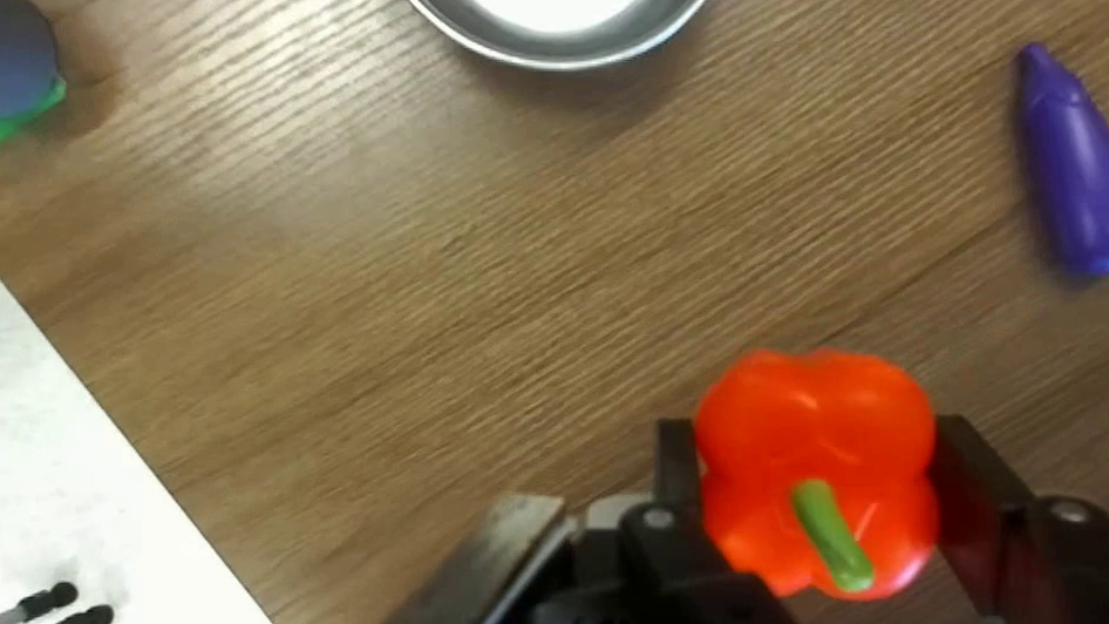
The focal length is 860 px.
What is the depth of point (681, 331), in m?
0.33
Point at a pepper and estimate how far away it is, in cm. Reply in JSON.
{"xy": [820, 428], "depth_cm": 15.5}
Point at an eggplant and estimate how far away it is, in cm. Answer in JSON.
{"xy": [1080, 171], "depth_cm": 31.1}
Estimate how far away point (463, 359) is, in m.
0.32
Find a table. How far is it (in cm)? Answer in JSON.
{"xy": [444, 300], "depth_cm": 31.9}
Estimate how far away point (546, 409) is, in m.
0.33
